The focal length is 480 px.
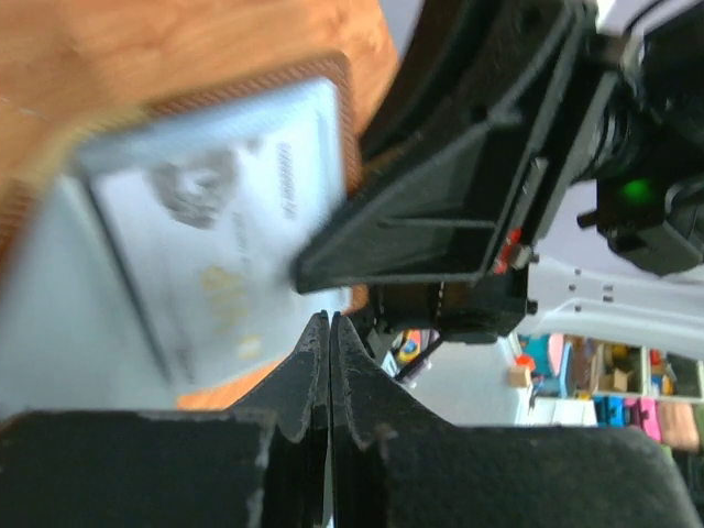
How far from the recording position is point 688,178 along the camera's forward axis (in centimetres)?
22.6

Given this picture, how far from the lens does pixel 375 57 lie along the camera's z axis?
551 mm

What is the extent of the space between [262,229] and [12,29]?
0.669 ft

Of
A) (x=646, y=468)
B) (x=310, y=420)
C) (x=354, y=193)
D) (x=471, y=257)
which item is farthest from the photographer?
(x=471, y=257)

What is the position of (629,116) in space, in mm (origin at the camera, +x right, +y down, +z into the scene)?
(124, -66, 216)

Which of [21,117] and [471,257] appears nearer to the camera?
[471,257]

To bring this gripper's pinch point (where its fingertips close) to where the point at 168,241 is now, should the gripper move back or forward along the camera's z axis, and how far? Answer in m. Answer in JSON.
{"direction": "back", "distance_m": 0.025}

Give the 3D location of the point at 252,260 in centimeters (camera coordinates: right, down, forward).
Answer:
(-3.1, -0.1, 14.4)

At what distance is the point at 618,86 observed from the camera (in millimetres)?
201

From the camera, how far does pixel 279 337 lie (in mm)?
170

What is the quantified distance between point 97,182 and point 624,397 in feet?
14.621

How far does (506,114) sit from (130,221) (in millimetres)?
121

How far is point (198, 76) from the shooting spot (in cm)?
33.0

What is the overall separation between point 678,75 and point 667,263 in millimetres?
109

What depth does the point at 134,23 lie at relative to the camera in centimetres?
29.1

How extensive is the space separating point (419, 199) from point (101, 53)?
0.224 m

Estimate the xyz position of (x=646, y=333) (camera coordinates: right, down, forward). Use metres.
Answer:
(0.248, 0.059, 0.406)

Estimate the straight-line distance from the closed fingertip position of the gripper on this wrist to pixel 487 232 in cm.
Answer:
7.4

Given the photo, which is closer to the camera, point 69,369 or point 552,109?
point 69,369

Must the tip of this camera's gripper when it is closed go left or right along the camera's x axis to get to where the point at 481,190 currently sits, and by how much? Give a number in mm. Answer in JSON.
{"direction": "right", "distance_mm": 55}

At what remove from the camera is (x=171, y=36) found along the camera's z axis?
31.4 cm

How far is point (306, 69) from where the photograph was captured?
130 mm

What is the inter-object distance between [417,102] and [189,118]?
8.8 centimetres

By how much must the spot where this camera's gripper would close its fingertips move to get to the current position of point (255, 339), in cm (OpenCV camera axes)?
(-2.7, 0.7, 1.4)

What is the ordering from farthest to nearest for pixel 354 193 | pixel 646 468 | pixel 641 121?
1. pixel 641 121
2. pixel 354 193
3. pixel 646 468

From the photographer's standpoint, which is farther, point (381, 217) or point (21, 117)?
point (21, 117)

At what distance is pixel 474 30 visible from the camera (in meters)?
0.172
